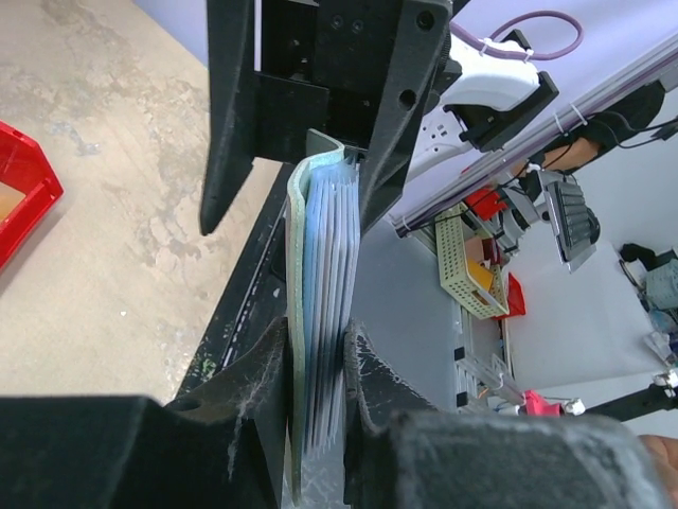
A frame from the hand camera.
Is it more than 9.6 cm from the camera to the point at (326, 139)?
Yep
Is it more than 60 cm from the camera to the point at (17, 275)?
Nope
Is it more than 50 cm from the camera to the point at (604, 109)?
Yep
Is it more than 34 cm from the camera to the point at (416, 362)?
Yep
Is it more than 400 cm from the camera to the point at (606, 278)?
Nope
